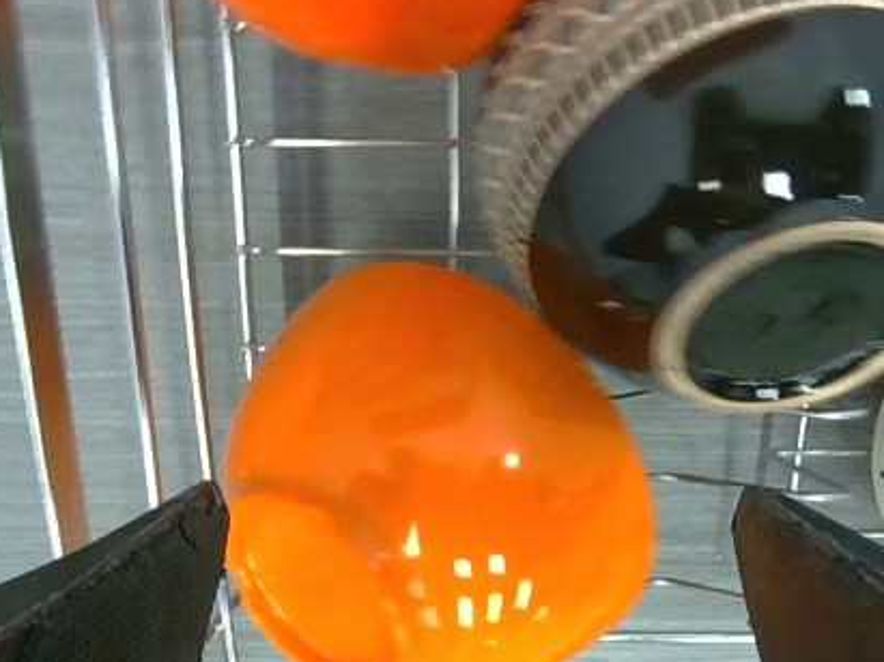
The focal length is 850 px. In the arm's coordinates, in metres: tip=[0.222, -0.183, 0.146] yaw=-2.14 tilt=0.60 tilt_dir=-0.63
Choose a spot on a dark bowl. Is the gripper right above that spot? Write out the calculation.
Dark bowl: at (743, 136)
Where the gripper would land: (485, 462)
Offset right in the image: about 0.041 m
Offset up in the image: about 0.063 m
Image right, in the arm's axes = (cos(yaw), sin(yaw)) = (cos(-2.14), sin(-2.14)) = (-0.539, -0.842)
Image up, in the arm's axes = (-sin(yaw), cos(yaw)) = (0.842, -0.539)
Move = offset right * image right + offset up * image up = 0.041 * (-0.539, -0.842) + 0.063 * (0.842, -0.539) = (0.031, -0.068) m
New position = tip + move = (0.222, -0.183) + (0.031, -0.068) = (0.253, -0.251) m
Distance to move = sqrt(0.031^2 + (-0.068)^2) = 0.075 m
Lined up (within 0.02 m)? 0.075 >= 0.02, so no
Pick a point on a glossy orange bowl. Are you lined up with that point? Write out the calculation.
Glossy orange bowl: at (442, 534)
Where the gripper would land: (485, 462)
Offset right in the image: about -0.009 m
Offset up in the image: about -0.013 m
Image right, in the arm's axes = (cos(yaw), sin(yaw)) = (cos(-2.14), sin(-2.14)) = (-0.539, -0.842)
Image up, in the arm's axes = (-sin(yaw), cos(yaw)) = (0.842, -0.539)
Move = offset right * image right + offset up * image up = -0.009 * (-0.539, -0.842) + (-0.013) * (0.842, -0.539) = (-0.006, 0.015) m
New position = tip + move = (0.222, -0.183) + (-0.006, 0.015) = (0.216, -0.168) m
Distance to move = sqrt((-0.006)^2 + 0.015^2) = 0.016 m
Lined up (within 0.02 m)? 0.016 < 0.02, so yes
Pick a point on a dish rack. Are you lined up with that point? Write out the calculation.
Dish rack: at (809, 454)
Where the gripper would land: (485, 462)
Offset right in the image: about 0.115 m
Offset up in the image: about -0.039 m
Image right, in the arm's axes = (cos(yaw), sin(yaw)) = (cos(-2.14), sin(-2.14)) = (-0.539, -0.842)
Image up, in the arm's axes = (-sin(yaw), cos(yaw)) = (0.842, -0.539)
Move = offset right * image right + offset up * image up = 0.115 * (-0.539, -0.842) + (-0.039) * (0.842, -0.539) = (-0.095, -0.076) m
New position = tip + move = (0.222, -0.183) + (-0.095, -0.076) = (0.127, -0.259) m
Distance to move = sqrt((-0.095)^2 + (-0.076)^2) = 0.122 m
Lined up (within 0.02 m)? 0.122 >= 0.02, so no
